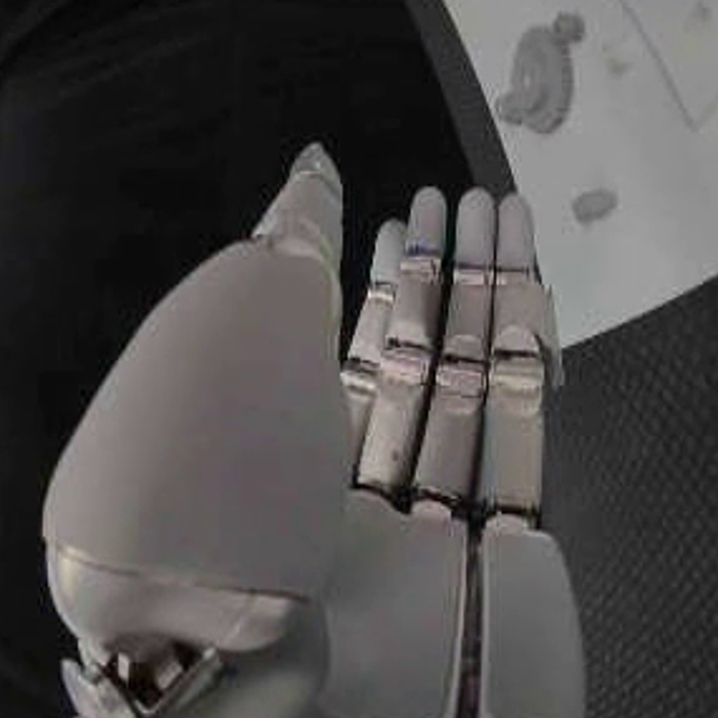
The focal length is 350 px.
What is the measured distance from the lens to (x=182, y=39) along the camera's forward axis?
2.450 ft

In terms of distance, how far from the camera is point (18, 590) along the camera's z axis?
1.597 feet

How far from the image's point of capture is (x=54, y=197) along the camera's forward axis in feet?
2.242

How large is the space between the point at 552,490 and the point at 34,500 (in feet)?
3.122

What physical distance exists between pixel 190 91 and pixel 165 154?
0.173 m

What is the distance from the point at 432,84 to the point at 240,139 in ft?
1.492

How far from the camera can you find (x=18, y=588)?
488mm

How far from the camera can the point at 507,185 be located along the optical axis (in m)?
0.294

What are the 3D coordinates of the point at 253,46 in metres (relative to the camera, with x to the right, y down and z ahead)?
(-0.258, -0.664, 0.725)

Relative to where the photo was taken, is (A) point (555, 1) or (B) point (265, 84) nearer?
(A) point (555, 1)

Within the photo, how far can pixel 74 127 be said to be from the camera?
722mm

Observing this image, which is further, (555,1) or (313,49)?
(313,49)

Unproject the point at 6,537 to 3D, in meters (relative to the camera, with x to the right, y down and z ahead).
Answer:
(-0.810, 0.406, 0.514)

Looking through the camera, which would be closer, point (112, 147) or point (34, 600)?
point (34, 600)

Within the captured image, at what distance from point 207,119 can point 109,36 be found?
2.277 ft

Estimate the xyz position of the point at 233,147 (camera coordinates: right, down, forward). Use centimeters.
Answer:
(-27.5, -37.9, 67.3)

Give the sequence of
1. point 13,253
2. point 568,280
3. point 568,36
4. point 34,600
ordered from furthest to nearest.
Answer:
point 13,253
point 34,600
point 568,280
point 568,36

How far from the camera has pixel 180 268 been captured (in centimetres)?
62.9

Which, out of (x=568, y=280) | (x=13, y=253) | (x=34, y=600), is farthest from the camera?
(x=13, y=253)

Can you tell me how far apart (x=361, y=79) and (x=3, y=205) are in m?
1.218

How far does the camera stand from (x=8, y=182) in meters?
0.706

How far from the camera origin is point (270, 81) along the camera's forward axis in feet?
2.299

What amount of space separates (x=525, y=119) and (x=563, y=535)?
0.268 meters
